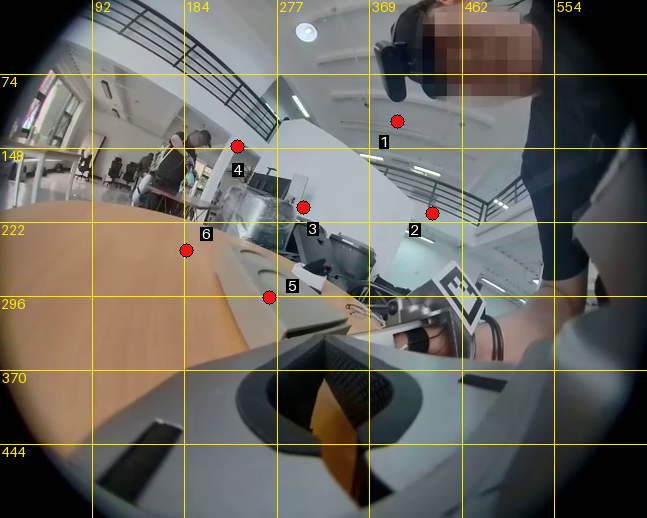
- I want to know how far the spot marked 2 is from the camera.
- Close to 12.7 ft.
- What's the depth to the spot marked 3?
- 11.2 ft.
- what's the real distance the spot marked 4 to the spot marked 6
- Around 16.4 ft.
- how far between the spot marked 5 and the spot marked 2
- It comes to 16.7 ft.
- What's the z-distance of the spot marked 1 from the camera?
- It's 14.3 ft away.
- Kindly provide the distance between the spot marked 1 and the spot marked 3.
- Estimated: 17.3 ft.
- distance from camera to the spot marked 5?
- 0.7 ft, roughly.
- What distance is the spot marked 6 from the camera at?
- The depth is 1.2 ft.
